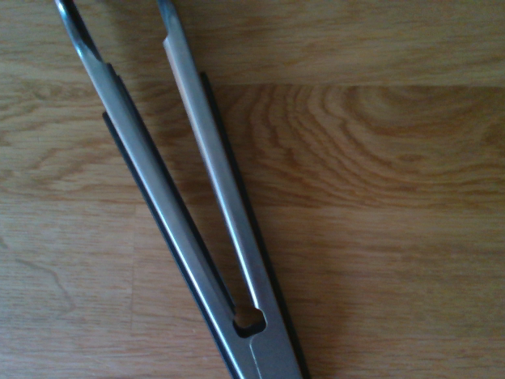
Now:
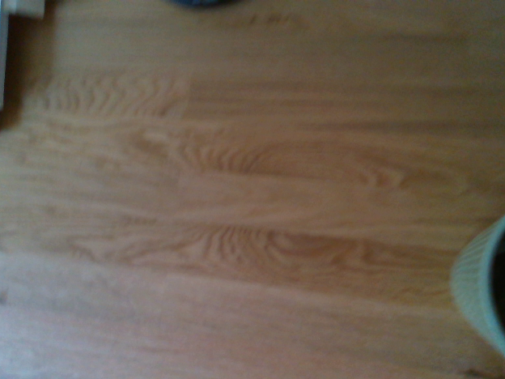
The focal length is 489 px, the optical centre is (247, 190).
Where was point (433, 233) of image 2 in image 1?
out of view
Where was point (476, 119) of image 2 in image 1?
out of view
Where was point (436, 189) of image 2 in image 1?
out of view
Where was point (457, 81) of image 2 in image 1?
out of view
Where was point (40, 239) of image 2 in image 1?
out of view
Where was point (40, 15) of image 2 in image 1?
out of view
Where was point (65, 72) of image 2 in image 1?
out of view
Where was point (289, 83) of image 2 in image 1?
out of view
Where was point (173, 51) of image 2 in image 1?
out of view
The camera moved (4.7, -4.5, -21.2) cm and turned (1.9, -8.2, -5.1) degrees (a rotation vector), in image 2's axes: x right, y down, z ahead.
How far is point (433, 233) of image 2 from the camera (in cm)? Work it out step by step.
Same point in image 1: out of view, so can't triangulate
Depth ≈ 38.9 cm
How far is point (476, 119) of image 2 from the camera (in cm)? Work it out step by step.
Same point in image 1: out of view, so can't triangulate
Depth ≈ 39.4 cm
